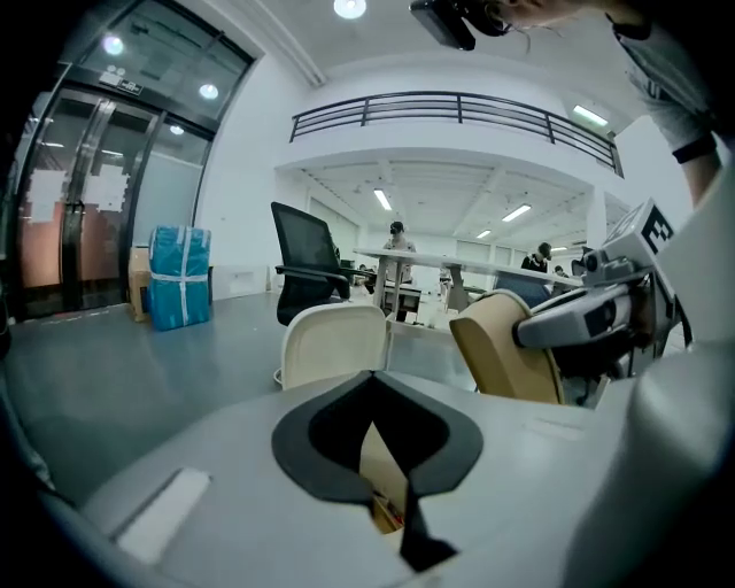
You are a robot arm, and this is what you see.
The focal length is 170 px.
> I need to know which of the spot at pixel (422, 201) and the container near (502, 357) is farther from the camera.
the spot at pixel (422, 201)
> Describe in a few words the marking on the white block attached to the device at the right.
Black-and-white square fiducial marker
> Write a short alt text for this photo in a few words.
Fisheye gripper view of a bright office
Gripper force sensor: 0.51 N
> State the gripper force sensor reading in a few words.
0.51 N
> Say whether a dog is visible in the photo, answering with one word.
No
